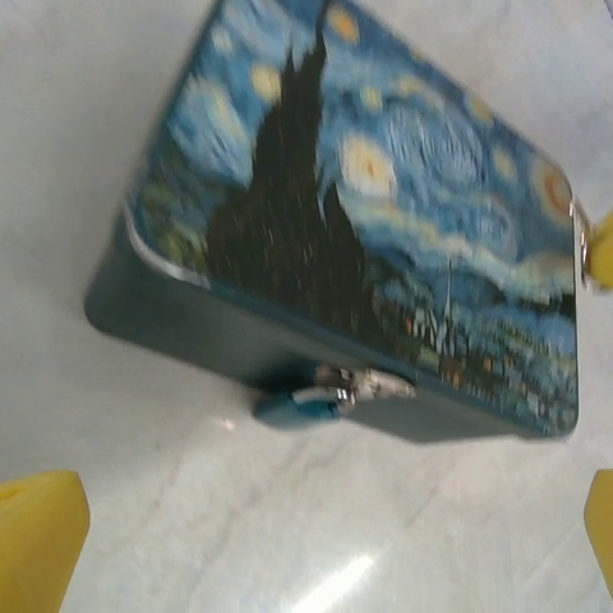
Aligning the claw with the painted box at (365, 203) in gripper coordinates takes 1.0 centimetres right and 3.3 centimetres up.
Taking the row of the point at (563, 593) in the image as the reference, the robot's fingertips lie above it.
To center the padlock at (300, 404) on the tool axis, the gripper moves 1.2 centimetres left and 3.7 centimetres down.
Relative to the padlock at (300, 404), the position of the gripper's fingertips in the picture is lower.
